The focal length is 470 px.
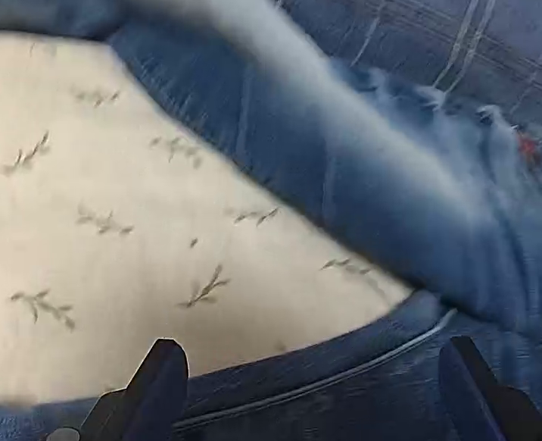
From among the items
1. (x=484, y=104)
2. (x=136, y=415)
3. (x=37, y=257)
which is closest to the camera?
(x=136, y=415)

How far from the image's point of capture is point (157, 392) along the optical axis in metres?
0.095

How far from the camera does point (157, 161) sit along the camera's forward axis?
0.639ft

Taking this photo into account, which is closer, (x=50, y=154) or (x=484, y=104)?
(x=50, y=154)

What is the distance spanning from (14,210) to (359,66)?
21.4cm

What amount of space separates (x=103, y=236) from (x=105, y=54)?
107 mm

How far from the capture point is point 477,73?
287mm

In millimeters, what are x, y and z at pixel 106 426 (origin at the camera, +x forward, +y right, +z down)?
(80, -32, 39)

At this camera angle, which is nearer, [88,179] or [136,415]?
[136,415]

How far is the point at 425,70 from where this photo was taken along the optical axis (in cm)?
28.3

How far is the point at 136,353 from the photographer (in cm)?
15.0

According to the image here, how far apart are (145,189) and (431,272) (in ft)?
0.410

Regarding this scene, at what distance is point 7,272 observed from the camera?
14.8 centimetres

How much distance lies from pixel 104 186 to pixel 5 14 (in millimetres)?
143

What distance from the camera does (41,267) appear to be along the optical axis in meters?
0.154

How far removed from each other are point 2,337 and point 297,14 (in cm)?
22.6

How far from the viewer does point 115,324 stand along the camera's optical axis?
153 mm

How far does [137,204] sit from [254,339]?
0.069m

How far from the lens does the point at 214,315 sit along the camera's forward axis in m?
0.167

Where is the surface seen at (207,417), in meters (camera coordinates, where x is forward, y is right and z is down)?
(0.140, -0.021, 0.063)

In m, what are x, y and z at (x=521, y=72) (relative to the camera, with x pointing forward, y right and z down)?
(0.289, 0.177, -0.107)

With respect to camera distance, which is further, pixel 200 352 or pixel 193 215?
pixel 193 215

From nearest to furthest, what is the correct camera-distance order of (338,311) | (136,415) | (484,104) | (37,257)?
(136,415) < (37,257) < (338,311) < (484,104)
